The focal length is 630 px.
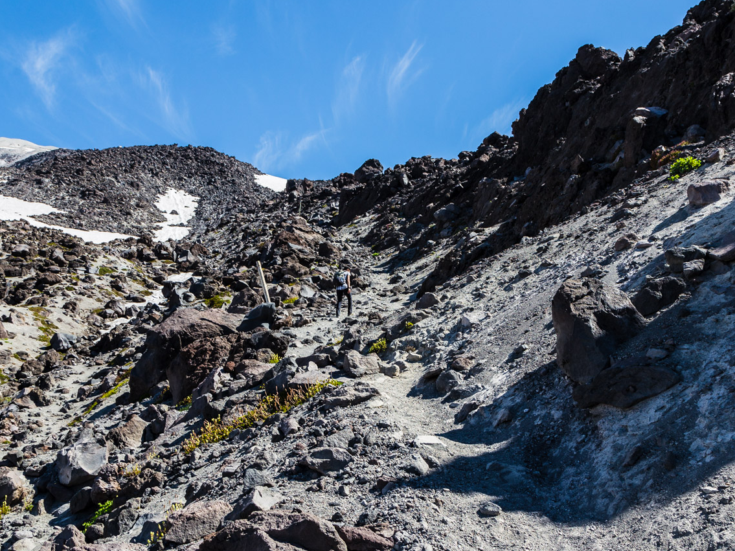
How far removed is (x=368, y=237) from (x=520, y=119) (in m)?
16.8

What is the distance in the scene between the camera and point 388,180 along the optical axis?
69.3 meters

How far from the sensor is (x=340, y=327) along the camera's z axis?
27.9 meters

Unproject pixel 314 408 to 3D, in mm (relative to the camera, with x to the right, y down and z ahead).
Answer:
(-1344, 3340, 15879)

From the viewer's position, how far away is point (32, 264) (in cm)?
5130

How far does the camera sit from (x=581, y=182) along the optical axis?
3063cm

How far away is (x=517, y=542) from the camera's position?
957cm

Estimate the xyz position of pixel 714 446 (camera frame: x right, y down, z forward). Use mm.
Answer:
(5116, 2519, 9558)

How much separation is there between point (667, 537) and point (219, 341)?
1818 cm

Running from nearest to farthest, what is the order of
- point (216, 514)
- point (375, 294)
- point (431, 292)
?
1. point (216, 514)
2. point (431, 292)
3. point (375, 294)

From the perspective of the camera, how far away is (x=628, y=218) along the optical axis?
2069cm

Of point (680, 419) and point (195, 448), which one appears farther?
point (195, 448)

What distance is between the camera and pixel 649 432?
417 inches

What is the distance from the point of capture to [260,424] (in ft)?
53.9

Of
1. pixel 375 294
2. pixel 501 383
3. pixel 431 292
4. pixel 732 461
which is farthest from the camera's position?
pixel 375 294

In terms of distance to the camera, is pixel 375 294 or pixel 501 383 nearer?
pixel 501 383

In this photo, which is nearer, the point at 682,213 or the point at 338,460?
the point at 338,460

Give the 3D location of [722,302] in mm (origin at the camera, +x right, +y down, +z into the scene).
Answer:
(6767, 500, 12325)

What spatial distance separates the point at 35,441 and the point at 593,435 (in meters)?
20.9

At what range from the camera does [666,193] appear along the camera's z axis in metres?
20.6

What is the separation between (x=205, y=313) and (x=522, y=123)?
31261 mm

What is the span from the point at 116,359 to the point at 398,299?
609 inches

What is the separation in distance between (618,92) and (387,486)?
32.6m
